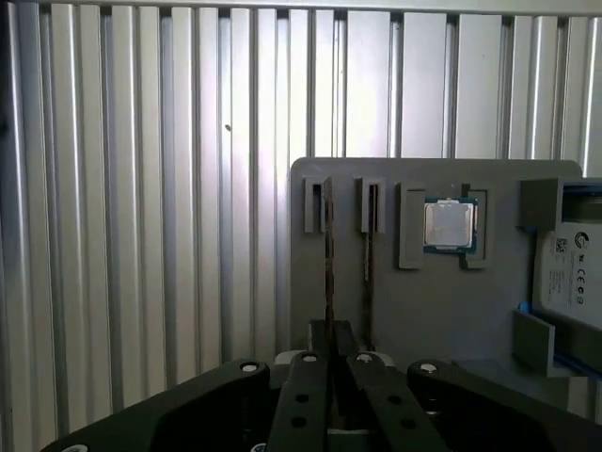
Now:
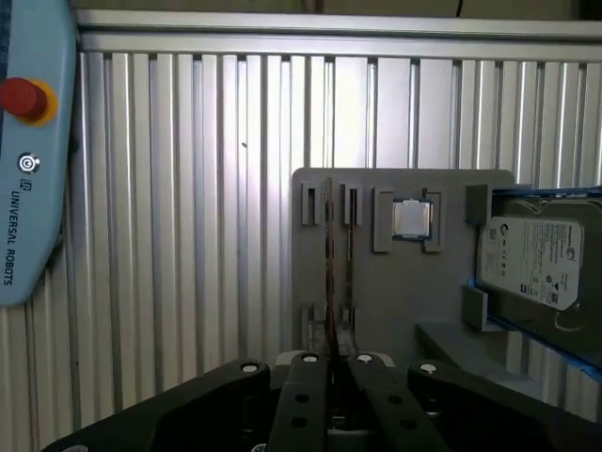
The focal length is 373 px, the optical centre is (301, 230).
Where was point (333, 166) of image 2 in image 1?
[345, 155]
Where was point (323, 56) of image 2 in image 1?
[331, 10]
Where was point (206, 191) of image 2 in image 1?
[178, 187]
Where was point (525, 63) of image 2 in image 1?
[597, 19]
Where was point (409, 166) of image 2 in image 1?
[443, 155]
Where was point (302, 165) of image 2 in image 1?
[304, 153]
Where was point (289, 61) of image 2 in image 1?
[287, 17]
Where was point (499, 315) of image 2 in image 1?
[570, 356]
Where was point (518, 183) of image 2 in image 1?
[586, 177]
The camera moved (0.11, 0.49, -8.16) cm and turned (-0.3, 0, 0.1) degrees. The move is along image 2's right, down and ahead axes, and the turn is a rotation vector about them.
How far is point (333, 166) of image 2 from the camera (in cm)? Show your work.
Match in image 1: (345, 155)
Lens distortion: small
With the camera's turn undone = (345, 155) rotated by (0.3, 0, -0.1) degrees = (345, 153)
Shift in y = 153 - 166 = -13 px
Pixels from centre = 153 - 230 = -77 px
Depth = (focal length * move down - pixels from centre * move ahead) / shift = (373 * 0.49 - (-77) * (-8.16)) / (-13) = (182.77 - 628.32) / (-13) = -445.55 / (-13) = 34.3 cm
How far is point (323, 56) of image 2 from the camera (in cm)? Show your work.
Match in image 1: (331, 10)
Lens distortion: small
With the camera's turn undone = (331, 10) rotated by (0.3, 0, -0.1) degrees = (331, 7)
Shift in y = 7 - 56 = -49 px
Pixels from centre = 7 - 230 = -223 px
Depth = (focal length * move down - pixels from centre * move ahead) / shift = (373 * 0.49 - (-223) * (-8.16)) / (-49) = (182.77 - 1819.68) / (-49) = -1636.91 / (-49) = 33.4 cm
